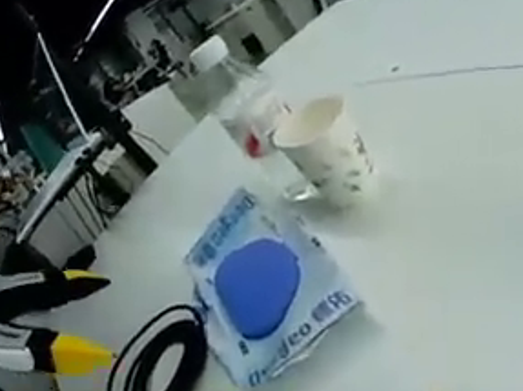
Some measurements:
If a level laser beam moves upward across the image from its bottom, which of the light-blue pouch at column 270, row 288 or the paper cup does it cross first?
The light-blue pouch

A scanner reads this picture one horizontal line at a time, beginning with the bottom line. Which of the light-blue pouch or the paper cup does it reach first?
The light-blue pouch

